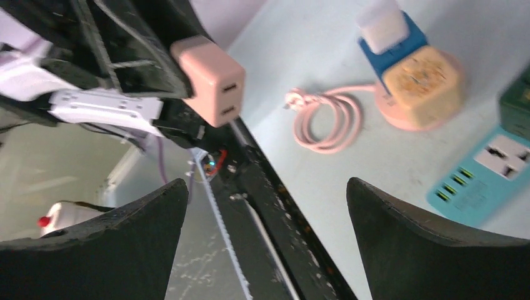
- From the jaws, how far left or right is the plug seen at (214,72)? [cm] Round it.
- To line the gripper up with the plug seen at (214,72), it needs to move 3 centimeters left.
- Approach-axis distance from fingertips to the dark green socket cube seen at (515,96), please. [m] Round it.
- For the fingertips to be even with the dark green socket cube seen at (515,96), the arm must advance 0.09 meters.
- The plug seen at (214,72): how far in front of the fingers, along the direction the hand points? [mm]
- Moving straight along its axis, the tool tip reaches the level of the plug seen at (214,72) after 49 millimeters.
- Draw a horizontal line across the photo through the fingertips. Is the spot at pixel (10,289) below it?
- Yes.
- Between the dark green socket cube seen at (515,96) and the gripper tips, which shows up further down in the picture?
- The gripper tips are further down in the picture.
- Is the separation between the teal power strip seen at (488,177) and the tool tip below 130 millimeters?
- no
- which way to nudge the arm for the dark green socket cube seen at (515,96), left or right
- In this image, the dark green socket cube seen at (515,96) sits on the gripper's right.
